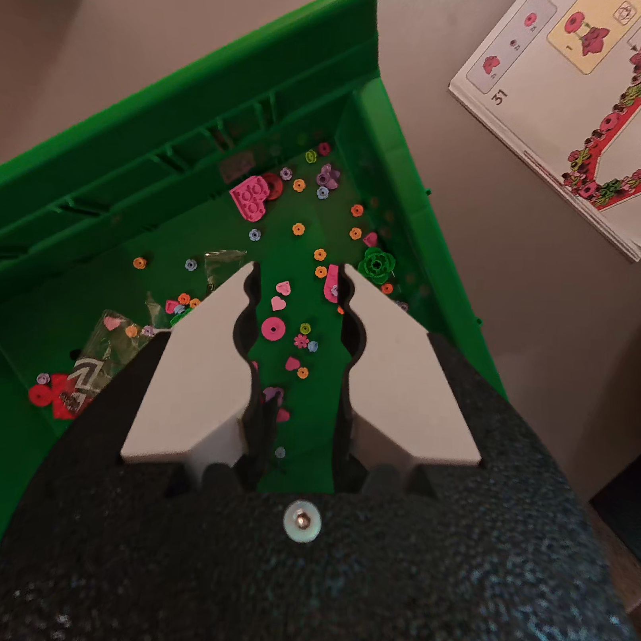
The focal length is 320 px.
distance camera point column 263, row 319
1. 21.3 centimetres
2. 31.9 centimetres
1.
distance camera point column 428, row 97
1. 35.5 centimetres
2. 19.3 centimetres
2.
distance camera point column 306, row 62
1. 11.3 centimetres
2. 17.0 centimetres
1.
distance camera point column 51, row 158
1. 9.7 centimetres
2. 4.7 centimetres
1.
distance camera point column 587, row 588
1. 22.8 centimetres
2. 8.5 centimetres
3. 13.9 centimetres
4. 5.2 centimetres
4.
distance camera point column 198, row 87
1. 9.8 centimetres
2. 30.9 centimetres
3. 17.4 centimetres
1.
